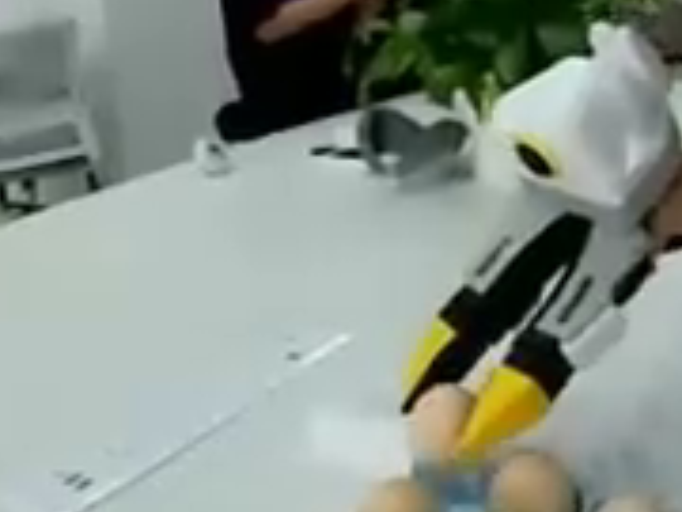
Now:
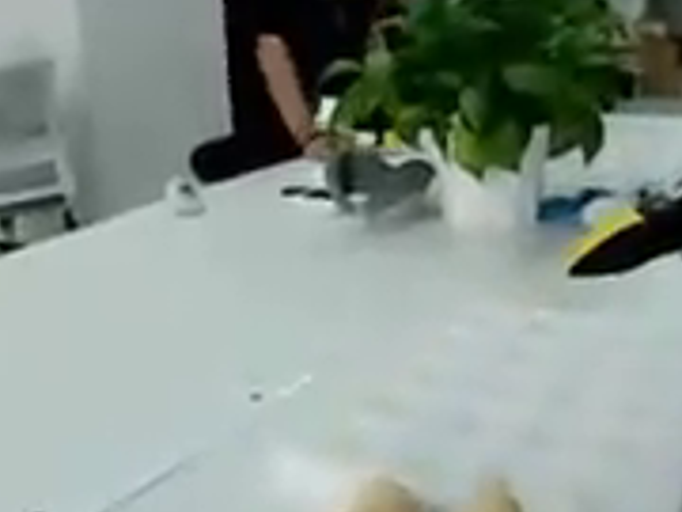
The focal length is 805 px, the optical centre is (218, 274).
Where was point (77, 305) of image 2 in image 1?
[107, 264]
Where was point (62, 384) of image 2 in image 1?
[95, 344]
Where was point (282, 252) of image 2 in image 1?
[312, 211]
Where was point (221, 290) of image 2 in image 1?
[253, 249]
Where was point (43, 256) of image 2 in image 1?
[65, 217]
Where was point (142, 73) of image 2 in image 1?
[164, 35]
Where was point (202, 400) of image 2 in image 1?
[239, 359]
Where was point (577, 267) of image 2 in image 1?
moved
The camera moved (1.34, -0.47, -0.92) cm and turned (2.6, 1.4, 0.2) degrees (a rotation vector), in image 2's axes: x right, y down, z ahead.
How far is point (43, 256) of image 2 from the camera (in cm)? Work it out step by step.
Same point in image 1: (65, 217)
Lens distortion: small
Without the rotation = (65, 217) rotated by (-2.6, -1.4, -0.2) degrees = (45, 254)
Disparity in x = 45 − 43 = 2 px, too small to triangulate
Estimated depth ≈ 108.8 cm
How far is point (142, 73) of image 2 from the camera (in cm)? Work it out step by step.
Same point in image 1: (164, 35)
Lens distortion: too large to triangulate
Estimated depth ≈ 346.2 cm
